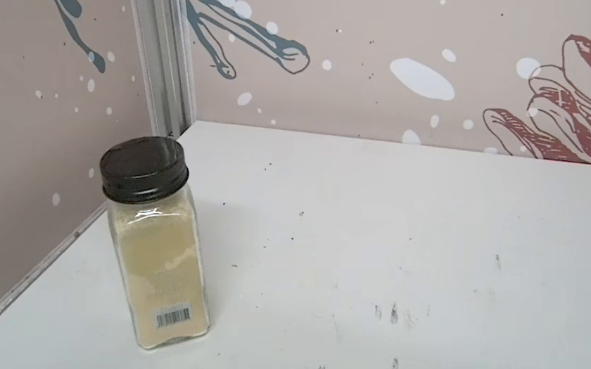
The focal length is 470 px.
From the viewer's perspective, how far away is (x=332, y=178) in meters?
0.420

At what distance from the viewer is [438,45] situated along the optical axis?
18.31 inches

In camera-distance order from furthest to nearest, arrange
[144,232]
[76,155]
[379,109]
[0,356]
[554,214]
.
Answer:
[379,109], [76,155], [554,214], [0,356], [144,232]

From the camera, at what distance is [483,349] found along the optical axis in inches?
10.65

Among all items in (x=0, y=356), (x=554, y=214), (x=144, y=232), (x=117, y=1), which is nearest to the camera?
(x=144, y=232)

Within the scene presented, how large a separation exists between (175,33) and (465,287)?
37.8 centimetres

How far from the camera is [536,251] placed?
340 millimetres

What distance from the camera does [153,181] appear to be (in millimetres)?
221

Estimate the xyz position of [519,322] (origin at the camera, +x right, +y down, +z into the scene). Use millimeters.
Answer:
(126, 74, 287)

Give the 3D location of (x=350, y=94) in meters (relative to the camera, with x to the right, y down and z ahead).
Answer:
(0.054, -0.088, 0.506)

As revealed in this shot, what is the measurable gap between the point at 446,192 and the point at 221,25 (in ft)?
0.923

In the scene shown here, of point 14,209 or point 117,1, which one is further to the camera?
point 117,1

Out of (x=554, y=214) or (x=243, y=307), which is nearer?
(x=243, y=307)

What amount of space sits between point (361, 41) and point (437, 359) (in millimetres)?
309

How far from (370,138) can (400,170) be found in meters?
0.094

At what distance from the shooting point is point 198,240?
9.60 inches

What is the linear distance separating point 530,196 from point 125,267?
31.8cm

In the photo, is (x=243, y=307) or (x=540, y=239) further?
(x=540, y=239)

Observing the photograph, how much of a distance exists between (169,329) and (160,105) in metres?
0.327

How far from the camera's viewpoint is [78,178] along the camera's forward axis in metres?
0.431

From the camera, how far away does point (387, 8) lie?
461mm

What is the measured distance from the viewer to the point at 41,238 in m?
0.394

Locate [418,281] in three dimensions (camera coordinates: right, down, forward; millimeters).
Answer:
(77, 58, 315)
